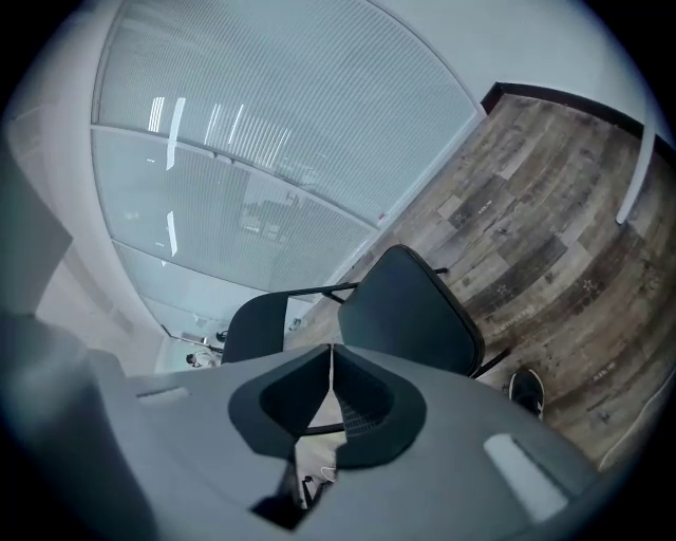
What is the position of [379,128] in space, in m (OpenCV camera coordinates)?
(0.239, -0.769, 0.690)

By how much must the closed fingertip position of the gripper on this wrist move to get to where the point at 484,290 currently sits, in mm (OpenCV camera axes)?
(631, 36, 420)

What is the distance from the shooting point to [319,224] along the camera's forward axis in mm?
1125

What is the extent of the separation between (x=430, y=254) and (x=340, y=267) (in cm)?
81.3

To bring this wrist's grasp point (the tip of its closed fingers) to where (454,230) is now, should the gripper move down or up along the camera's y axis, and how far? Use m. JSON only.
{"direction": "up", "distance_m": 0.252}

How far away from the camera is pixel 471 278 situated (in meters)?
0.587

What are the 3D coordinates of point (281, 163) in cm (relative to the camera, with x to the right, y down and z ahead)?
(-30.9, -59.9, 78.2)

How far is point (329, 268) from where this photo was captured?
1475 mm

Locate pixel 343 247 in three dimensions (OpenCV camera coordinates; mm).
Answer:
(64, -175, 1310)

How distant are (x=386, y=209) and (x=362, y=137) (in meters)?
0.507

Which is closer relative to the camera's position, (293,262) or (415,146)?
(415,146)

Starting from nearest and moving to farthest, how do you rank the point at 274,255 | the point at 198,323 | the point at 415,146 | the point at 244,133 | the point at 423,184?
the point at 244,133 → the point at 415,146 → the point at 423,184 → the point at 274,255 → the point at 198,323

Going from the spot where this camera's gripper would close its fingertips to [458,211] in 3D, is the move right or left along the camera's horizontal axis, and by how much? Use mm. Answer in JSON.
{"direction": "right", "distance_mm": 664}

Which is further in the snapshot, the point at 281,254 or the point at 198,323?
the point at 198,323

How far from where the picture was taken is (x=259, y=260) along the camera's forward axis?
1.292 meters

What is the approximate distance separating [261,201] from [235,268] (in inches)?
29.14

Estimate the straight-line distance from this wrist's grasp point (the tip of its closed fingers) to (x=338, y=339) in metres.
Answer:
1.328

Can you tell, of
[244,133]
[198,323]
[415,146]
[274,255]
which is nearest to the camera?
[244,133]

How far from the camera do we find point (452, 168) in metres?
0.770

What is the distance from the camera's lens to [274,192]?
90.9 centimetres

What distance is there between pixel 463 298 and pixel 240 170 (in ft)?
4.431

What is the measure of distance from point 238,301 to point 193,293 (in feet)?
1.859

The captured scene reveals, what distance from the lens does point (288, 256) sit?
130.0 centimetres

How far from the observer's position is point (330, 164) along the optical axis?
0.821m

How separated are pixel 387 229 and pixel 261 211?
923 mm

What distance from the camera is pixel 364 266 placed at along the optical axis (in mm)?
1302
